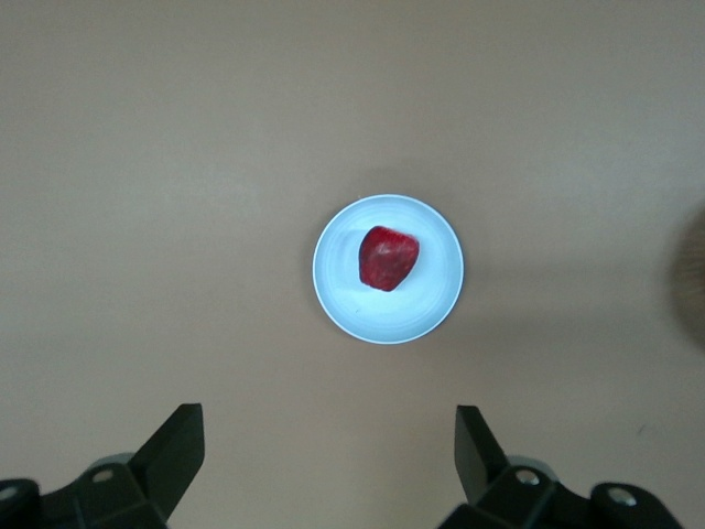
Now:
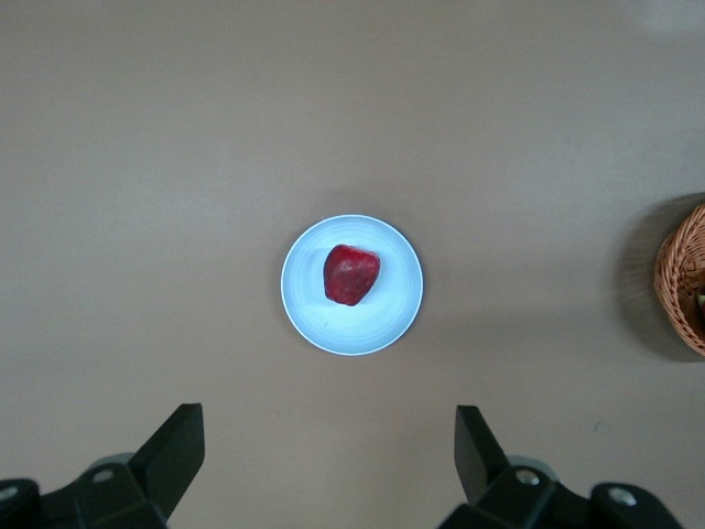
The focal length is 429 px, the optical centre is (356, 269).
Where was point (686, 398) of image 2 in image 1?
out of view
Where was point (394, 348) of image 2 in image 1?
[429, 338]
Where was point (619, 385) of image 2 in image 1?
[668, 387]
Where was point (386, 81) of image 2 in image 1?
[432, 52]
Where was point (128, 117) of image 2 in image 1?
[157, 84]
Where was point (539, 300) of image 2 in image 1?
[586, 293]
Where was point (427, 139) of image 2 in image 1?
[474, 116]
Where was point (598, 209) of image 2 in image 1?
[656, 198]
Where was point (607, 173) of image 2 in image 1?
[668, 158]
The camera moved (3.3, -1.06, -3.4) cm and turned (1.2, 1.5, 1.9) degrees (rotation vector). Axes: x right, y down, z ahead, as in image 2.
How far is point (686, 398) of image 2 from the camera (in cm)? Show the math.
Same point in image 1: out of view, so can't triangulate
Depth by eye ≈ 64.3 cm
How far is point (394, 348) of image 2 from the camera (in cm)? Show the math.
Same point in image 1: (429, 338)
Lens distortion: small
Corrected for the turn = (429, 338) rotated by (-1.2, -1.5, -1.9) degrees = (420, 345)
Shift in x = 420 - 394 = 26 px
Pixels from centre = 420 - 356 = 64 px
Depth = (focal length * move right - pixels from centre * move ahead) / shift = (429 * 3.3 - 64 * (-3.4)) / 26 = (1415.7 - (-217.6)) / 26 = 1633.3 / 26 = 62.8 cm
